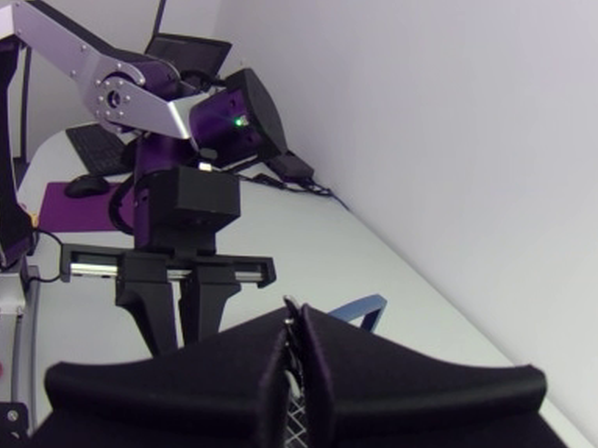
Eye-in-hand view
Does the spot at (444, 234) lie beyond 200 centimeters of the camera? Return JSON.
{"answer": false}
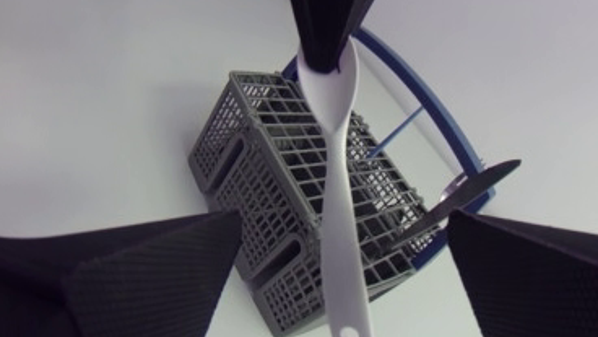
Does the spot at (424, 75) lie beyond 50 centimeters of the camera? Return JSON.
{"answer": true}
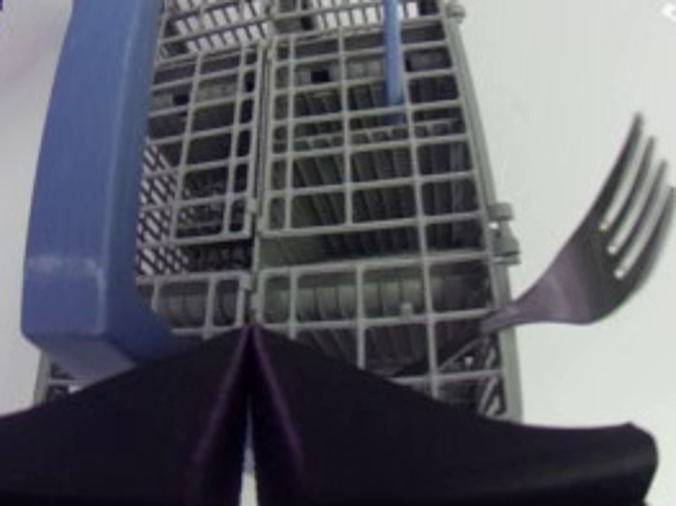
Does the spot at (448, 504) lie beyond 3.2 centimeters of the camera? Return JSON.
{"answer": true}
